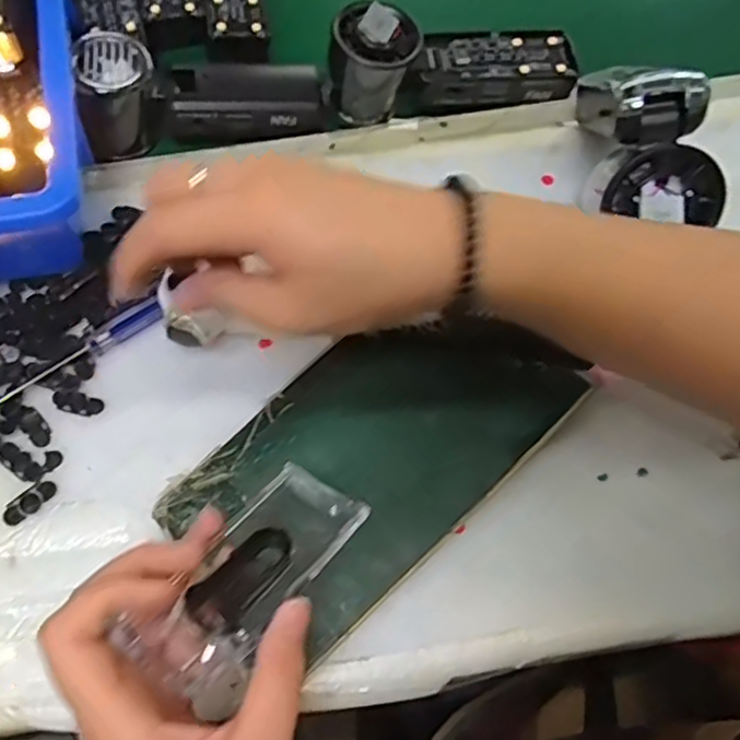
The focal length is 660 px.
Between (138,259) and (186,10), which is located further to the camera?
(186,10)

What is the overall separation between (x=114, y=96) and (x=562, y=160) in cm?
28.7

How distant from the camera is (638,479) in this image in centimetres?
35.2

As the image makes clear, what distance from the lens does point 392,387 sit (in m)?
0.336

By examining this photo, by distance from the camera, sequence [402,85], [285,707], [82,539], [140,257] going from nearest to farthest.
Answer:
[285,707], [140,257], [82,539], [402,85]

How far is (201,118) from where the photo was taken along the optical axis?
0.438m

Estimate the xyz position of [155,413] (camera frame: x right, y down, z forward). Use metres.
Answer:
(-0.118, 0.025, 0.349)

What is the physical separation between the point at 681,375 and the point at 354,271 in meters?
0.146

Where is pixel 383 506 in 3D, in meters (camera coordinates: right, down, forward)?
(0.005, 0.067, 0.317)

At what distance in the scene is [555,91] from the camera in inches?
18.90

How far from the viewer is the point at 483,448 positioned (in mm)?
332

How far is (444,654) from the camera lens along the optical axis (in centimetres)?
30.0

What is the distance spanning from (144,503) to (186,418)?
0.169 feet

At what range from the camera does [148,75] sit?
43.1 cm

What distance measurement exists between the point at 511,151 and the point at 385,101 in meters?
0.091

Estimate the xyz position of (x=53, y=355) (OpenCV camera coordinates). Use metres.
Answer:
(-0.181, -0.008, 0.358)

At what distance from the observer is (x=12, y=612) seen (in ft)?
0.965

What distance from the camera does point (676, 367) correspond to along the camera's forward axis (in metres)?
0.289

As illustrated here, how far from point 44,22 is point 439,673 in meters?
0.414

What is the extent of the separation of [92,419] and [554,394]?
0.242 metres

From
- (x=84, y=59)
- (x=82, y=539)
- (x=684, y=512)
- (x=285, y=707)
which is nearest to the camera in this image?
(x=285, y=707)

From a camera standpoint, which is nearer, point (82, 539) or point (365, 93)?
point (82, 539)

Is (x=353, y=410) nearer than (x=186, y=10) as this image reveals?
Yes
